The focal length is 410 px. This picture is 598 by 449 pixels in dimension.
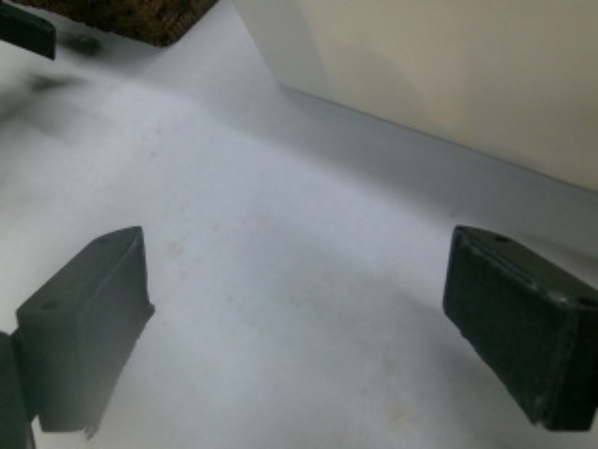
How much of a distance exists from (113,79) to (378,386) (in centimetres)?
24.7

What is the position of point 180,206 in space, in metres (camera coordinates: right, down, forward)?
(-0.054, -0.008, 0.180)

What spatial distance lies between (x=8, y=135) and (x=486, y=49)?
29.8 centimetres

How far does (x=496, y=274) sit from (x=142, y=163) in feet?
0.578

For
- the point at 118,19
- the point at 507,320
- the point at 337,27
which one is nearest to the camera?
the point at 507,320

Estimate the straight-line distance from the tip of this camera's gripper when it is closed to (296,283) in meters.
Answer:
0.035

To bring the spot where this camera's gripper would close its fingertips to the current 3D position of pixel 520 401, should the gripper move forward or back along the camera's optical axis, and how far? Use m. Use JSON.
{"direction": "back", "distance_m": 0.035}

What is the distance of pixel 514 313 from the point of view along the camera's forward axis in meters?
0.078

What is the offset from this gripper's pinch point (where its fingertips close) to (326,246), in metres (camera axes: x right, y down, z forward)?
(0.011, 0.001, 0.036)

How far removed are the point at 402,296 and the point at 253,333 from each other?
5.1cm

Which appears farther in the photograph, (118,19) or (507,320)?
(118,19)

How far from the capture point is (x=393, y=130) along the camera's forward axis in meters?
0.166

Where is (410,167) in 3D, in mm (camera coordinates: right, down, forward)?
(41, -21, 156)

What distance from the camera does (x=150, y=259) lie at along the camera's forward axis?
170mm

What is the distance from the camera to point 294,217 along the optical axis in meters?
0.159

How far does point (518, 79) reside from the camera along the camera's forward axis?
0.111 meters

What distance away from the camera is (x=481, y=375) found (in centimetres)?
11.5

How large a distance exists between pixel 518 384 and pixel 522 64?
3.01 inches

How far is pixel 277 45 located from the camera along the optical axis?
169 mm

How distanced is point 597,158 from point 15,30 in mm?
321

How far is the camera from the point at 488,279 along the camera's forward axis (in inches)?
3.32

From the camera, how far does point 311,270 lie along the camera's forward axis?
146mm

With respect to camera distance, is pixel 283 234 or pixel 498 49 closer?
pixel 498 49

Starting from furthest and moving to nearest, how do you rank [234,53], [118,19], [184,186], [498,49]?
[118,19], [234,53], [184,186], [498,49]

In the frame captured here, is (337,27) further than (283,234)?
No

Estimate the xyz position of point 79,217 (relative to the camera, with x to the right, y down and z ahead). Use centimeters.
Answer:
(-11.2, -0.3, 19.7)

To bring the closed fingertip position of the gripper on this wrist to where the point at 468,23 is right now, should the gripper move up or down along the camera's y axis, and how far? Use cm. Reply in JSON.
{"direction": "up", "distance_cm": 5.7}
